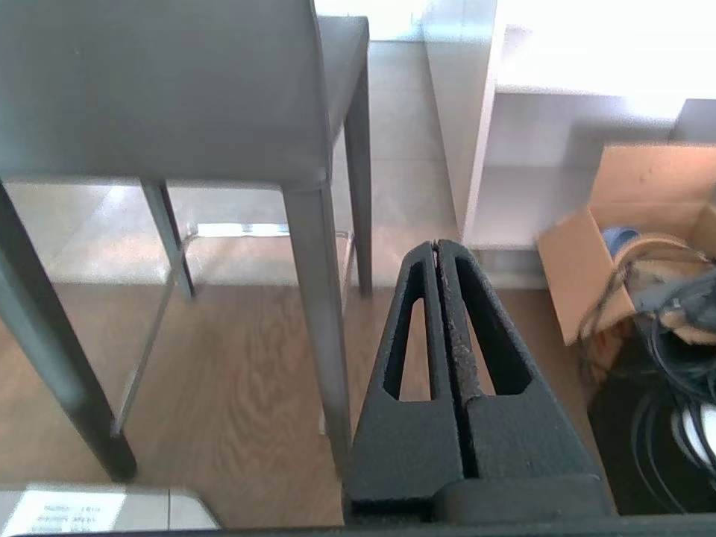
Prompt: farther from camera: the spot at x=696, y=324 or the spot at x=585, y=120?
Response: the spot at x=585, y=120

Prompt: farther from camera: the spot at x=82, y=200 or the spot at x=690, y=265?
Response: the spot at x=82, y=200

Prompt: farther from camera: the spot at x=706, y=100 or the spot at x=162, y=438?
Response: the spot at x=706, y=100

